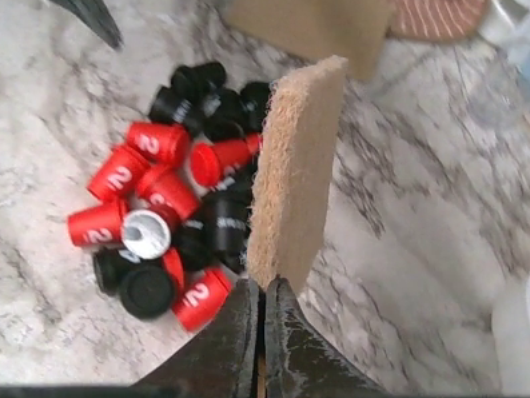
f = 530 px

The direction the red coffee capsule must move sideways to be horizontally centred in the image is right.
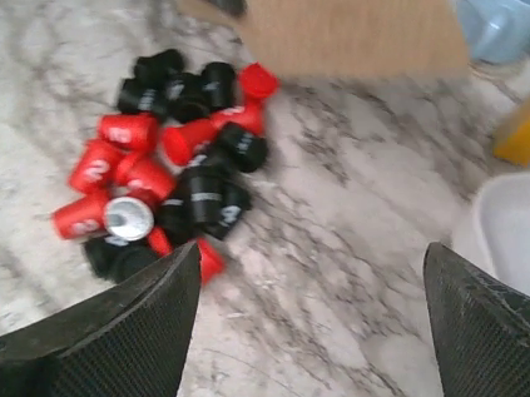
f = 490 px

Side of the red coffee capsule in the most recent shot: left.
